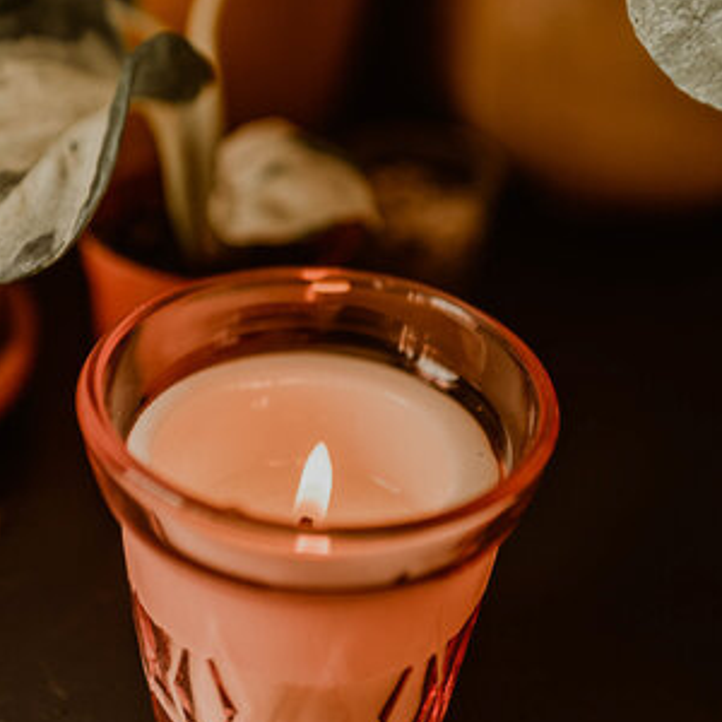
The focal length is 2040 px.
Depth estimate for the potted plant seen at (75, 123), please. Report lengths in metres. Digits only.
0.399
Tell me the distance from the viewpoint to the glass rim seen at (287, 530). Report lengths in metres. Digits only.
0.340
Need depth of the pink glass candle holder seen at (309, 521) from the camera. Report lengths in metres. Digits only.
0.365
